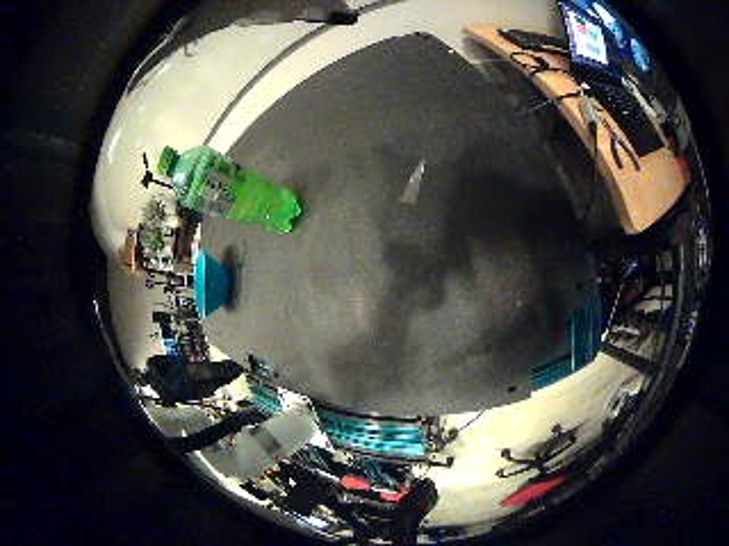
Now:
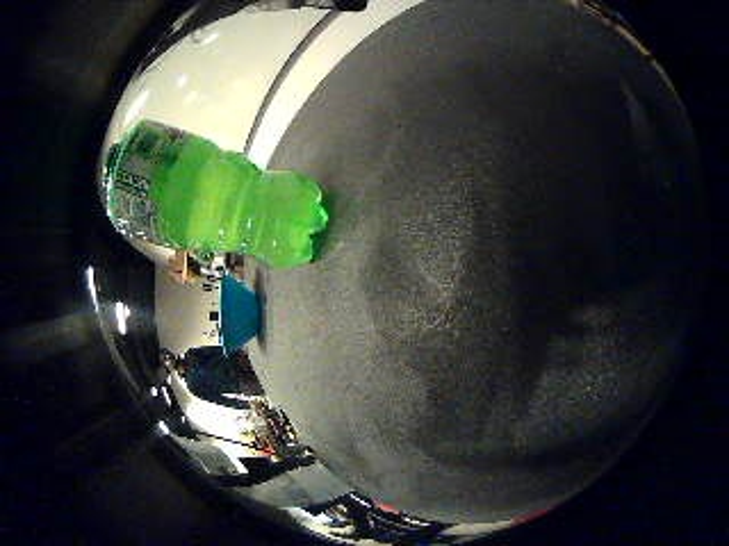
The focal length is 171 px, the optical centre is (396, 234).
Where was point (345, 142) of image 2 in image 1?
[307, 171]
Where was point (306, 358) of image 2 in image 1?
[282, 283]
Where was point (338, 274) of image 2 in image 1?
[304, 234]
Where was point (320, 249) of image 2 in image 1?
[294, 226]
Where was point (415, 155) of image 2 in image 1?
[337, 189]
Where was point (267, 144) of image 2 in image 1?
[226, 137]
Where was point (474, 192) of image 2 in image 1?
[351, 205]
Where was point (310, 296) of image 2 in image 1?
[287, 248]
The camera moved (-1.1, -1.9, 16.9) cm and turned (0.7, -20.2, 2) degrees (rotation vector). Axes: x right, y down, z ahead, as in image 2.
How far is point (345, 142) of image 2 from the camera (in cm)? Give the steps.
Match in image 1: (307, 171)
Lens distortion: too large to triangulate
Depth: about 14.3 cm
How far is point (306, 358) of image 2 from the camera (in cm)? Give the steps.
Match in image 1: (282, 283)
Lens distortion: too large to triangulate
Depth: about 11.5 cm
